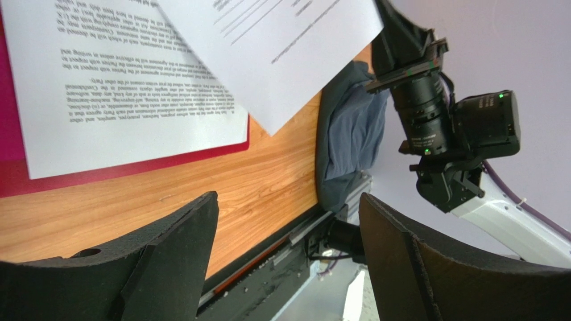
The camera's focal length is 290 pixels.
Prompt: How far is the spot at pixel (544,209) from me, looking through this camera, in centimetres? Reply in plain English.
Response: The camera is separated from the spot at pixel (544,209) by 67.8 centimetres.

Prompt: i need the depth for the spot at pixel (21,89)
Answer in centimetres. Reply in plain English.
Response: The camera is separated from the spot at pixel (21,89) by 17.0 centimetres.

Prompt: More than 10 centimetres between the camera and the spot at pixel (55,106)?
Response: yes

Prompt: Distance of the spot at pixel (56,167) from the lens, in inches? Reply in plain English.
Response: From the viewpoint of this photo, the spot at pixel (56,167) is 7.5 inches away.

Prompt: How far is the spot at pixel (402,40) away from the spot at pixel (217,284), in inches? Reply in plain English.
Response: Taking depth into account, the spot at pixel (402,40) and the spot at pixel (217,284) are 13.8 inches apart.

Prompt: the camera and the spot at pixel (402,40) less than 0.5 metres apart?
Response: yes

